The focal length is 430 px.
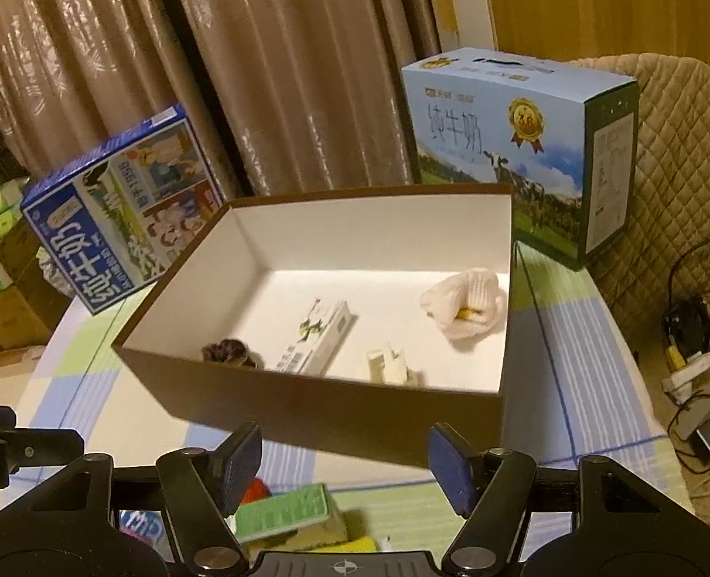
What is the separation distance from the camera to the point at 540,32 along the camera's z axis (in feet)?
1.61

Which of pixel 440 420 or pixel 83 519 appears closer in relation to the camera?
pixel 83 519

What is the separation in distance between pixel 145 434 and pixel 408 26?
1.26 meters

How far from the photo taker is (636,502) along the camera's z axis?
0.07m

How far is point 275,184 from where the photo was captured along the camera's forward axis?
5.235ft

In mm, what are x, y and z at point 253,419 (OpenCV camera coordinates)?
(-87, 112, 358)

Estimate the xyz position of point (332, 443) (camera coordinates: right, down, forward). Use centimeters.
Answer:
(-1.8, 12.7, 34.5)

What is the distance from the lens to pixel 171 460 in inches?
3.37

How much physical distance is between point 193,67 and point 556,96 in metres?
1.38

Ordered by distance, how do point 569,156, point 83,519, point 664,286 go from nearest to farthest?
point 83,519 < point 569,156 < point 664,286

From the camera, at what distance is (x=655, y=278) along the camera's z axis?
0.64 meters

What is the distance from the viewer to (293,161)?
5.191 feet

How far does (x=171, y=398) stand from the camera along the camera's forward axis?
1.283 feet

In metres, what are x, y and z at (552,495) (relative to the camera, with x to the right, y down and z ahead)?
(0.042, 0.043, 0.079)

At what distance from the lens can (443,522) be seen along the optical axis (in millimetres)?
294

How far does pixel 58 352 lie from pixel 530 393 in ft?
2.18

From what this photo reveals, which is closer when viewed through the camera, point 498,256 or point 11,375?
point 498,256

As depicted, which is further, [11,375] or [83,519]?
[11,375]

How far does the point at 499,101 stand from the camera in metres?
0.42

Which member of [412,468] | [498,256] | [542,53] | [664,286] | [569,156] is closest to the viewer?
[412,468]

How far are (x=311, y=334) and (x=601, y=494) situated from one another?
386 millimetres

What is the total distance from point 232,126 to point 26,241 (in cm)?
80.5

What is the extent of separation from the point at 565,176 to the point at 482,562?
424mm
